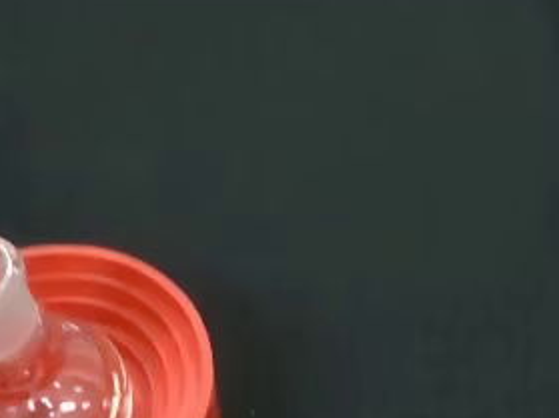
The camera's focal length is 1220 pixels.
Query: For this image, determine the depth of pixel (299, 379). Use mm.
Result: 382 mm.
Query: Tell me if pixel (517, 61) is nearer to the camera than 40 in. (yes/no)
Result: Yes.
